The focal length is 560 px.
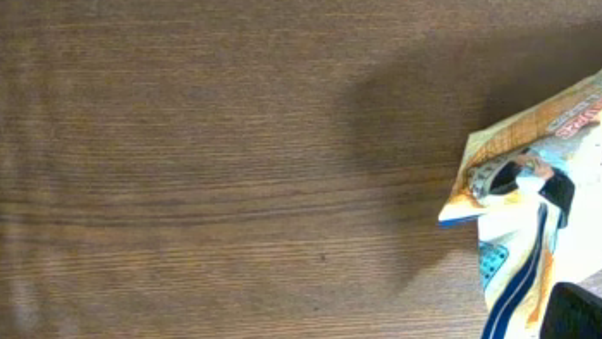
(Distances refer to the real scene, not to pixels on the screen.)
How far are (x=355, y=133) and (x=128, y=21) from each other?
15.0 centimetres

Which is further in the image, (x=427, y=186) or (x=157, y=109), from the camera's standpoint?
(x=427, y=186)

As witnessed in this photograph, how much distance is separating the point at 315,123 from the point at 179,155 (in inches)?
3.22

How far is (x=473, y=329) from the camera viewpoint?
1.120ft

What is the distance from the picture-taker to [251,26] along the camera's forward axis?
12.90 inches

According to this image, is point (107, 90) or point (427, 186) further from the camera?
point (427, 186)

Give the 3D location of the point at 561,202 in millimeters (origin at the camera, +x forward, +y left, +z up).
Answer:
(262, -118, -14)

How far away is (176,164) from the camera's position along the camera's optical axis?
320 mm

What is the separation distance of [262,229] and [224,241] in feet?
0.074

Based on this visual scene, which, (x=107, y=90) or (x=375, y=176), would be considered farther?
(x=375, y=176)

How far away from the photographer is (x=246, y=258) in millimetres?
324

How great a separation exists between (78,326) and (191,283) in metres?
0.066

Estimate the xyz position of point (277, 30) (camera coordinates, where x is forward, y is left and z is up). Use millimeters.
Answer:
(330, 14, 84)

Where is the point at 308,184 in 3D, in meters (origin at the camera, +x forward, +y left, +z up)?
(0.330, -0.004, -0.009)

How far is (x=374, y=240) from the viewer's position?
1.097ft

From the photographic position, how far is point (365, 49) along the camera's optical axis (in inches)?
13.26

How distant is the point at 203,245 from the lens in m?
0.321

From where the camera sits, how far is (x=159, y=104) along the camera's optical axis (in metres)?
0.319

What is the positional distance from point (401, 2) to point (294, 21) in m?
0.068

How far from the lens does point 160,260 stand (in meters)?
0.317

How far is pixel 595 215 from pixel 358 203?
5.07 inches
